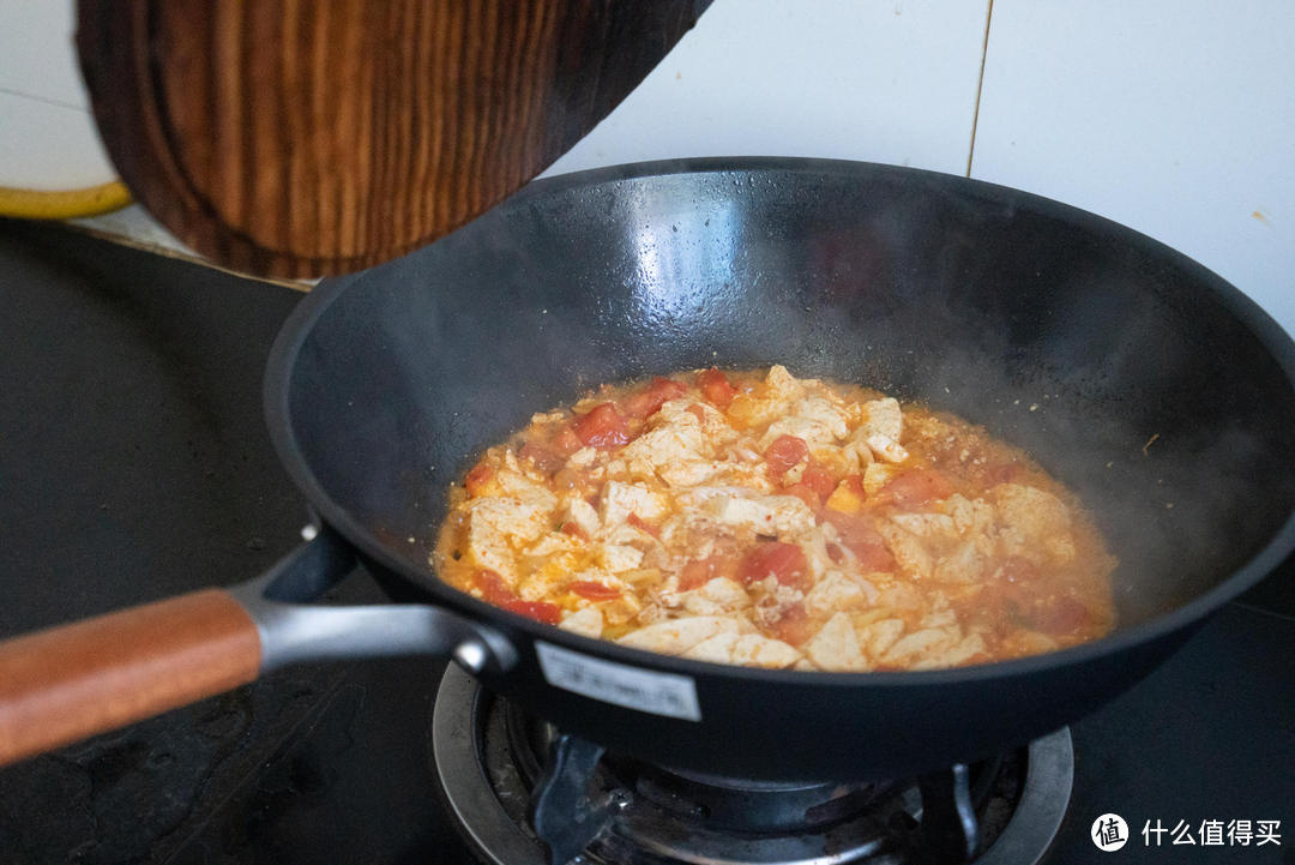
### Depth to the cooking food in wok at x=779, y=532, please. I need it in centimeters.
I'd estimate 48.0 cm.

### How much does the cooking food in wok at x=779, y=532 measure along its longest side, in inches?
Roughly 8.1 in.

